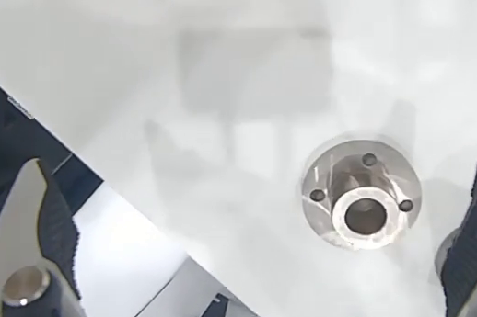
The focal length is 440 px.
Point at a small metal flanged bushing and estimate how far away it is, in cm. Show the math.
Position in the image: (359, 193)
Edges: (300, 194), (421, 194)
Apparent size = 421 - 300 = 121 px
Actual size ≈ 5.9 cm
Depth = focal length × actual size / apparent size = 440 × 5.9 / 121 = 21.5 cm
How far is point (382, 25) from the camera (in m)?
0.192
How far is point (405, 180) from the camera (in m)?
0.211
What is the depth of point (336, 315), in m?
0.240
